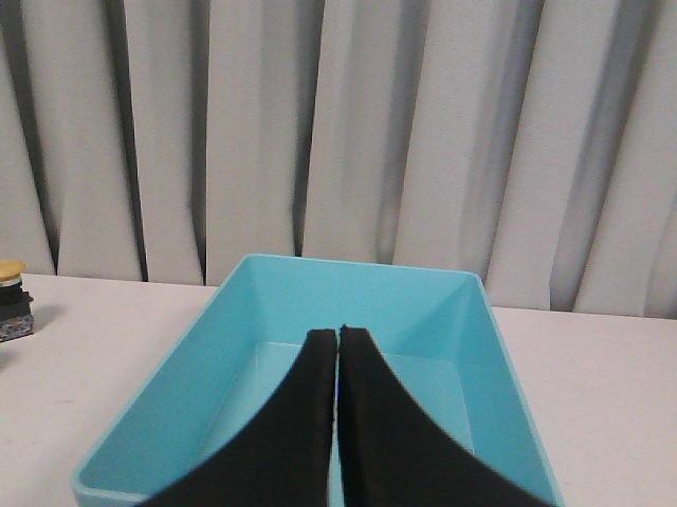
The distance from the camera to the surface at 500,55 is 56.8 cm.
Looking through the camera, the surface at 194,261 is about 68.8 cm away.
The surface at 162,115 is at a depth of 60.0 cm.
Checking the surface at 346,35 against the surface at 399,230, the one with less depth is the surface at 346,35.
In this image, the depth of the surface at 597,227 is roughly 63.6 cm.
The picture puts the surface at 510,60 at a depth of 57.5 cm.
